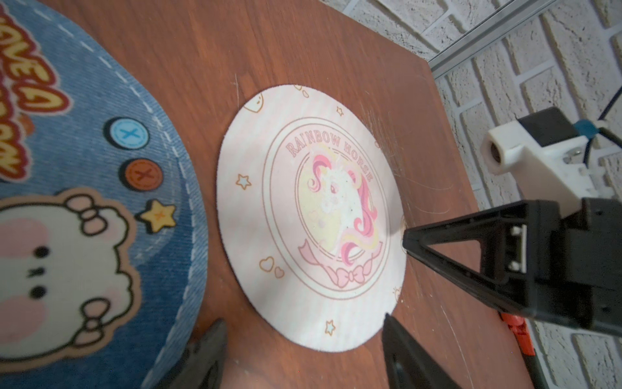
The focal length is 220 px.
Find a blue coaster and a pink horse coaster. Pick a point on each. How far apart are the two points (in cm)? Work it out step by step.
Blue coaster: pixel (101, 169), depth ≈ 8.7 cm
Pink horse coaster: pixel (295, 111), depth ≈ 16.3 cm
Difference in the image plane ≈ 8.9 cm
Depth difference = 16.3 - 8.7 = 7.6 cm
Total distance = √(difference in the image plane² + depth difference²) = √(8.9² + 7.6²) = 11.7 cm
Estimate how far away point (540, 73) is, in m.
0.380
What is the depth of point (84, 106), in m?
0.089
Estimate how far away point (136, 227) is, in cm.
8.9
